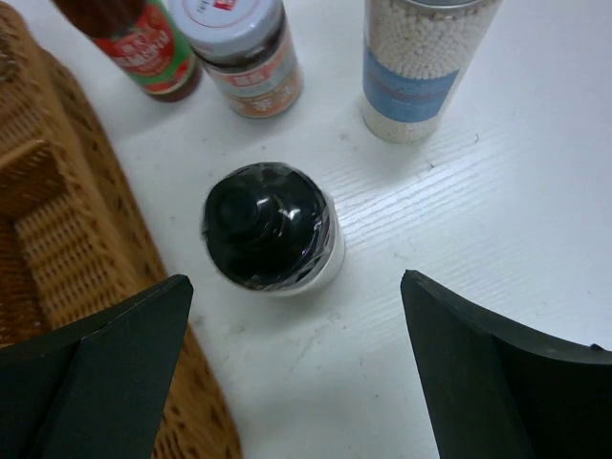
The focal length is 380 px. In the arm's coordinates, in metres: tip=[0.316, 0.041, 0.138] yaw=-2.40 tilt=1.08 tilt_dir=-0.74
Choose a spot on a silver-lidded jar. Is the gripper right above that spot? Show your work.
Silver-lidded jar: at (422, 42)
Spot straight below the gripper: (302, 284)
Gap right in the picture ≈ 0.056 m
Gap up in the picture ≈ 0.103 m
Picture right, in the arm's axes = (cos(yaw), sin(yaw)) = (cos(-2.40), sin(-2.40)) = (-0.737, -0.675)
Picture up, in the arm's axes = (-sin(yaw), cos(yaw)) = (0.675, -0.737)
Move = gap right × picture right + gap up × picture up = 0.056 × (-0.737, -0.675) + 0.103 × (0.675, -0.737) = (0.028, -0.114) m
Goal = tip + move = (0.316, 0.041) + (0.028, -0.114) = (0.344, -0.073) m
Length of the move = √(0.028² + (-0.114)²) = 0.117 m
Lined up (within 0.02 m)? 0.117 ≥ 0.02, so no
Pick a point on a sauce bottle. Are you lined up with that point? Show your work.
Sauce bottle: at (137, 32)
Spot straight below the gripper: (302, 284)
Gap right in the picture ≈ -0.102 m
Gap up in the picture ≈ 0.152 m
Picture right, in the arm's axes = (cos(yaw), sin(yaw)) = (cos(-2.40), sin(-2.40)) = (-0.737, -0.675)
Picture up, in the arm's axes = (-sin(yaw), cos(yaw)) = (0.675, -0.737)
Move = gap right × picture right + gap up × picture up = -0.102 × (-0.737, -0.675) + 0.152 × (0.675, -0.737) = (0.178, -0.043) m
Goal = tip + move = (0.316, 0.041) + (0.178, -0.043) = (0.494, -0.002) m
Length of the move = √(0.178² + (-0.043)²) = 0.183 m
Lined up (within 0.02 m)? 0.183 ≥ 0.02, so no
